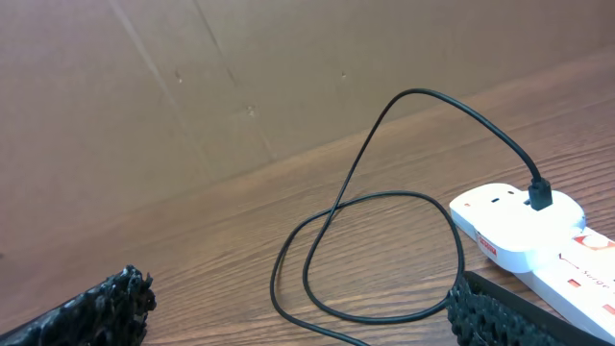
The estimated depth of pixel (x=215, y=63) from the camera is 580 millimetres.
From the viewpoint of this photo, pixel (x=209, y=308) is 362 millimetres away.
For pixel (x=88, y=283) versus pixel (x=538, y=132), closer to the camera is pixel (x=538, y=132).
The distance from the camera to pixel (x=196, y=210) is 605 millimetres.
The z-distance from the camera to pixel (x=499, y=108) is 492 millimetres.
The vector from pixel (x=499, y=108) to pixel (x=88, y=283) has a length of 741 millimetres.
A string stretched from pixel (x=215, y=63) to pixel (x=360, y=173) would measure 339 millimetres.
The depth of pixel (x=360, y=173) is 484 millimetres.
